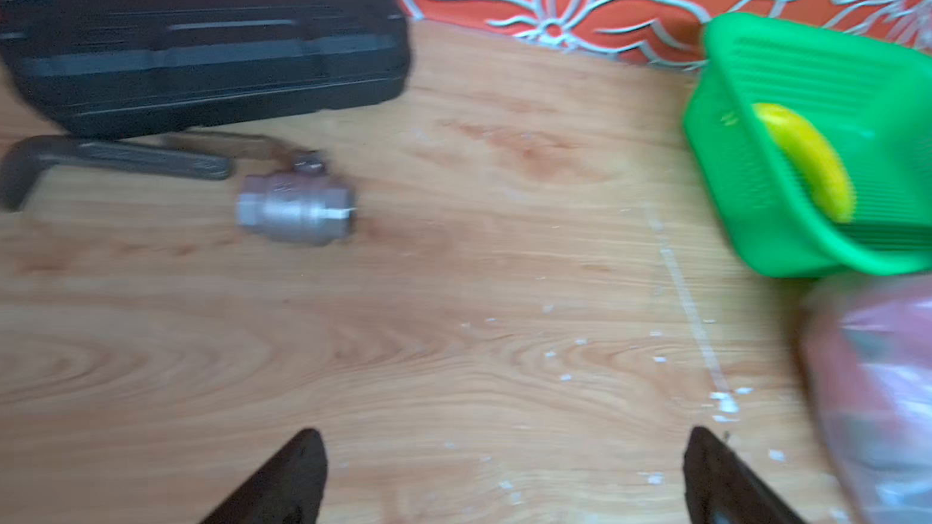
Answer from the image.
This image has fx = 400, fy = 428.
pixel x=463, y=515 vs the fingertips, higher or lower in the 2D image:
lower
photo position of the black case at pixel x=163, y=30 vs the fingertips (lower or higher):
higher
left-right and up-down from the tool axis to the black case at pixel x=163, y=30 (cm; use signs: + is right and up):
-21.5, 7.5
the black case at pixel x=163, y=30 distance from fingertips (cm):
31.7
